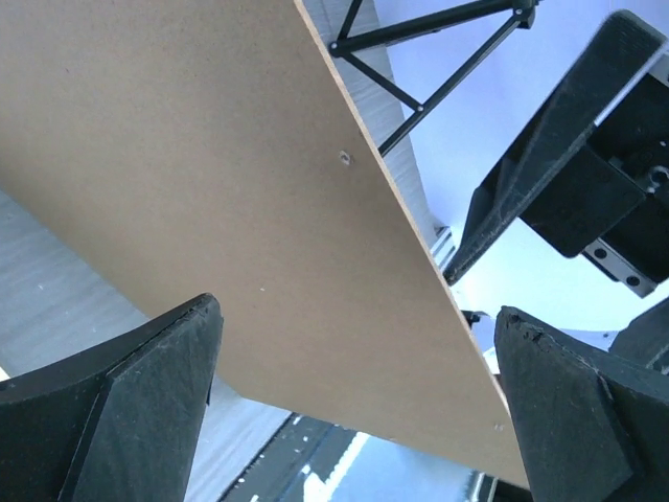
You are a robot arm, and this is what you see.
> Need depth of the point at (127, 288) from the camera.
0.351 m
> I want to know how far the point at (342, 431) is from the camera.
0.582 m
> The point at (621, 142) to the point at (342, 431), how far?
0.496 m
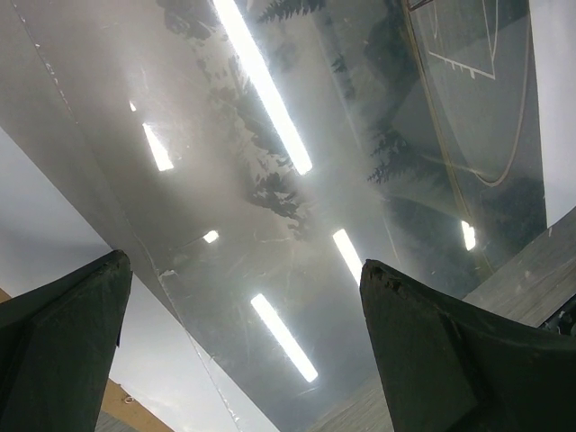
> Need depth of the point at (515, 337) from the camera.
0.076 m
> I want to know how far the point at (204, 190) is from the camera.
0.154 m
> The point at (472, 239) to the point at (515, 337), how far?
0.192 m
